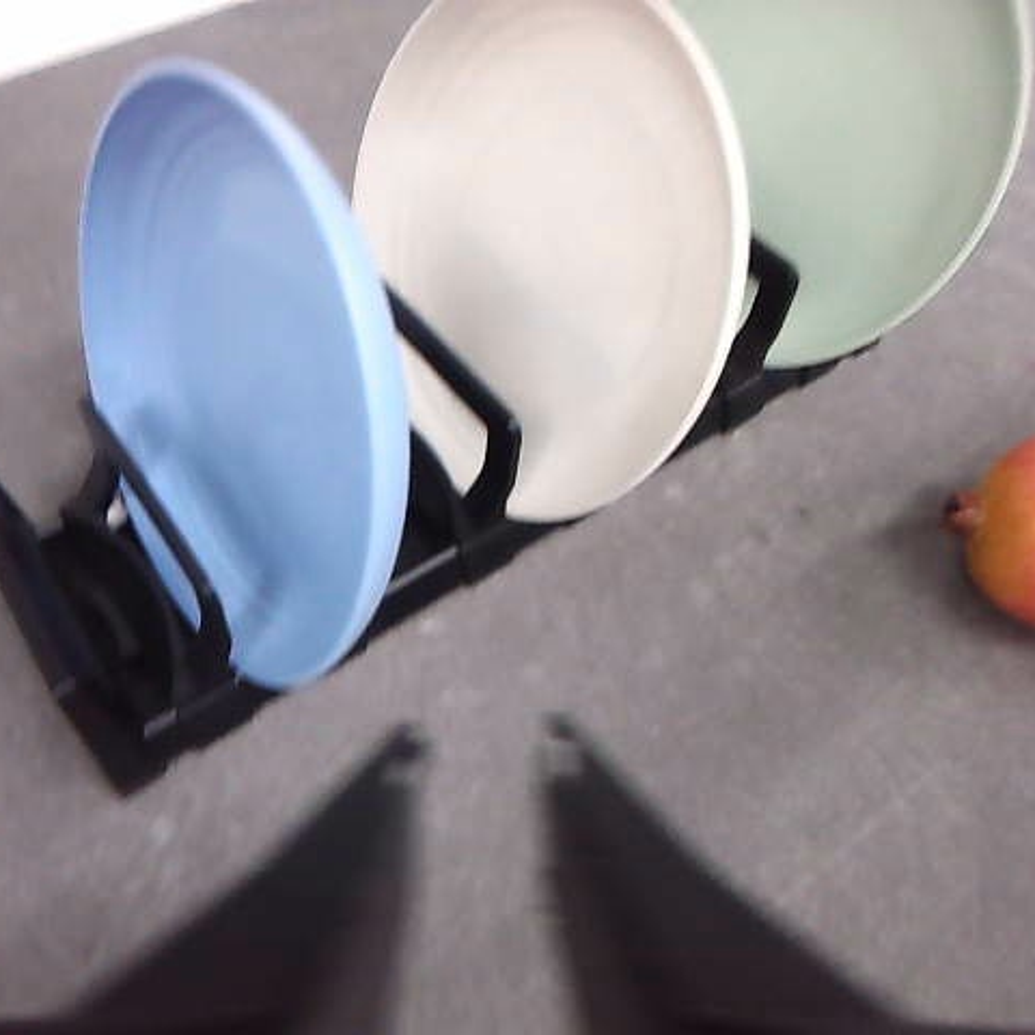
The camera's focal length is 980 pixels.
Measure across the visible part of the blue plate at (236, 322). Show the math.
Actual span ≈ 19.2 cm
Edges: (123, 90), (368, 621)
Apparent span = √((368 − 123)² + (621 − 90)²) = 585 px
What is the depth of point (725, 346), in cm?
32.5
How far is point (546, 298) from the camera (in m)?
0.398
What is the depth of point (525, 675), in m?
0.387
